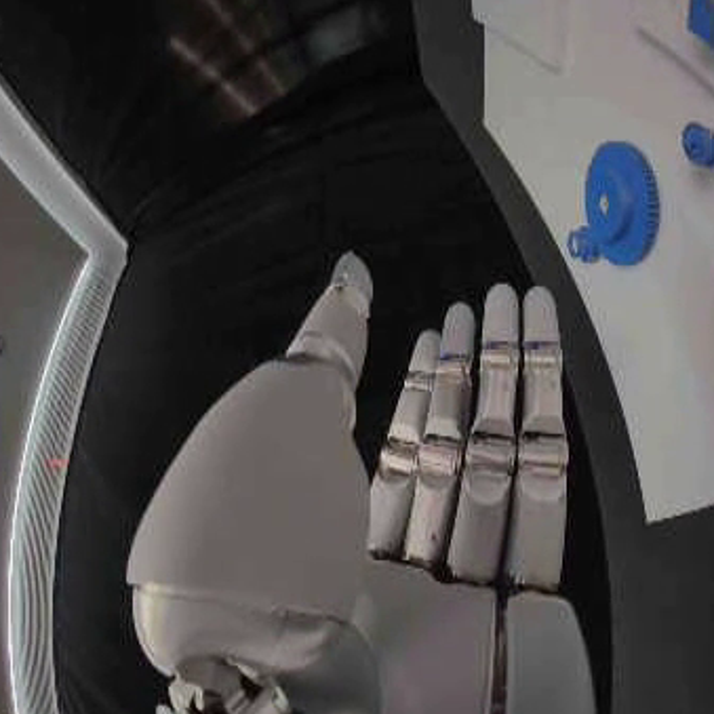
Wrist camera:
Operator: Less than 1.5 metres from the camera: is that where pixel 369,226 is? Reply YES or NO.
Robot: YES
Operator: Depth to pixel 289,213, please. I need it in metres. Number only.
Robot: 1.028
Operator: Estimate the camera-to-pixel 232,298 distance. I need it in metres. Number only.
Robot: 0.938
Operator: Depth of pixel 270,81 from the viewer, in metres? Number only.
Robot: 0.979
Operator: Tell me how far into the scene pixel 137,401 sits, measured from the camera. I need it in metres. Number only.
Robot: 0.887
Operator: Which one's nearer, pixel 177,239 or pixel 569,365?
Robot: pixel 569,365
